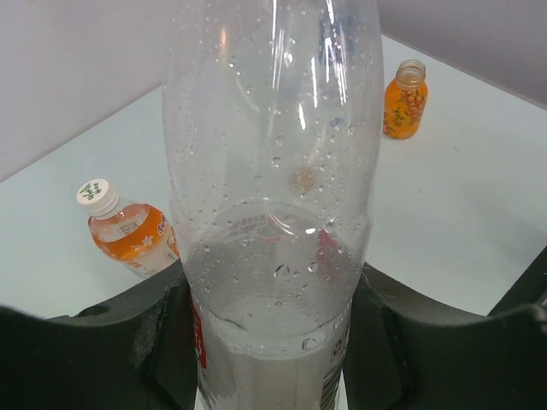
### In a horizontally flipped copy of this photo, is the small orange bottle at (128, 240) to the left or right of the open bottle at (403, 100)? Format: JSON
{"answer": "right"}

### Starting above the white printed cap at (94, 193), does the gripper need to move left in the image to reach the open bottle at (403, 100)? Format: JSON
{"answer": "no"}

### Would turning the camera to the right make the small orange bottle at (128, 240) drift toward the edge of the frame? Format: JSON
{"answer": "yes"}

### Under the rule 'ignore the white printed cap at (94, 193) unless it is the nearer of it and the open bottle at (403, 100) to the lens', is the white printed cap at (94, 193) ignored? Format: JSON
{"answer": "no"}

